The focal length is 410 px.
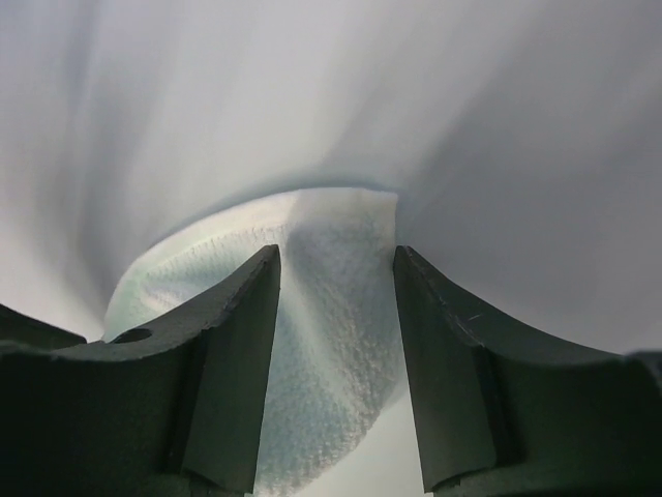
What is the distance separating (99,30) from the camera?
194mm

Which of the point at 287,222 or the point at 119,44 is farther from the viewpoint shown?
the point at 119,44

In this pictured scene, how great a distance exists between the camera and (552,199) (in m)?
0.115

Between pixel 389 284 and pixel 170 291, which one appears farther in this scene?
pixel 170 291

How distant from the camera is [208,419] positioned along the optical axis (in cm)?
7.5

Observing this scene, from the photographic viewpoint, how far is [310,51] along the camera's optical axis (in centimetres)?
14.2

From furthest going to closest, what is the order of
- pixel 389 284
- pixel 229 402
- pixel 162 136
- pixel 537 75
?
1. pixel 162 136
2. pixel 389 284
3. pixel 537 75
4. pixel 229 402

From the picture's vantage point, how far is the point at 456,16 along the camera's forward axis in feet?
0.389

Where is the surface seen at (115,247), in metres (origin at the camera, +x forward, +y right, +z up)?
(0.215, -0.118, 0.002)

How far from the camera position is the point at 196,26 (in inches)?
6.50

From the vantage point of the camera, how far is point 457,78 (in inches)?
4.78

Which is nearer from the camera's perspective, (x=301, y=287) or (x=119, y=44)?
(x=301, y=287)

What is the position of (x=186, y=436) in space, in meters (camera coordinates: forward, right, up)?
(0.065, -0.024, -0.030)

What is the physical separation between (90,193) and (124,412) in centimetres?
20.7

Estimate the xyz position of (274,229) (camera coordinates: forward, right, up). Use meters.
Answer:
(0.155, -0.023, 0.008)

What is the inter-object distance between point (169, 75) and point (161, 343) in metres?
0.151

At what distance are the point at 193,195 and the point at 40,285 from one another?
0.163m

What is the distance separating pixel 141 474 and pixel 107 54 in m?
0.206

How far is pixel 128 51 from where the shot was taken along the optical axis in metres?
0.187

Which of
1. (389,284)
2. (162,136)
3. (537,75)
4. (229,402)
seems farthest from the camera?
(162,136)

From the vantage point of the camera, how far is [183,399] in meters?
0.067

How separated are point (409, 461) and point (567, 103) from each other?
13.2 centimetres

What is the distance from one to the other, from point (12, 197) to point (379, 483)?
0.919 ft
